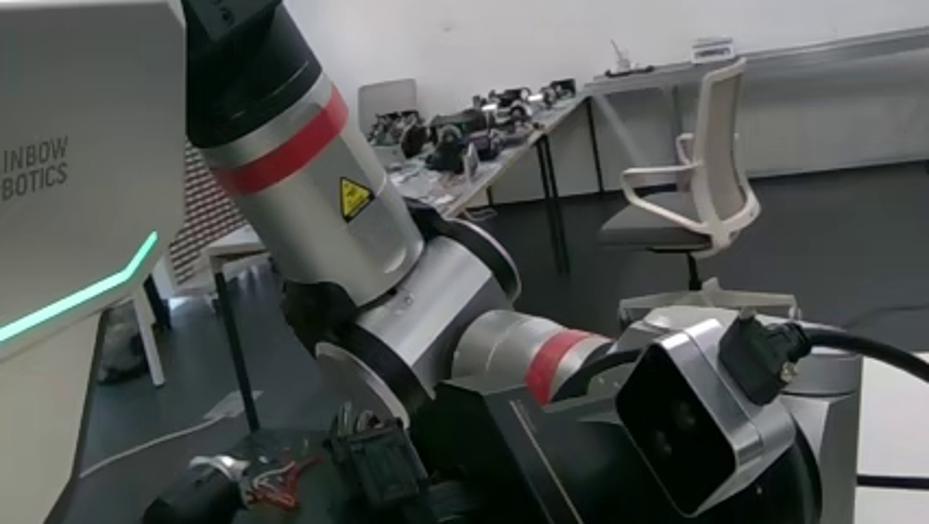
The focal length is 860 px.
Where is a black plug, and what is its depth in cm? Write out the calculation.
Location: (757, 359)
Endpoints: (731, 324), (793, 379)
Apparent span = sqrt((793 - 731)^2 + (379 - 324)^2) = 83 px
Actual span ≈ 2.1 cm
Depth = focal length * actual span / apparent span = 860 * 2.1 / 83 = 21.8 cm
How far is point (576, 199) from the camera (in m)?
5.155
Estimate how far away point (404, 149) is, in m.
3.530
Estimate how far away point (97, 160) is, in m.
0.302
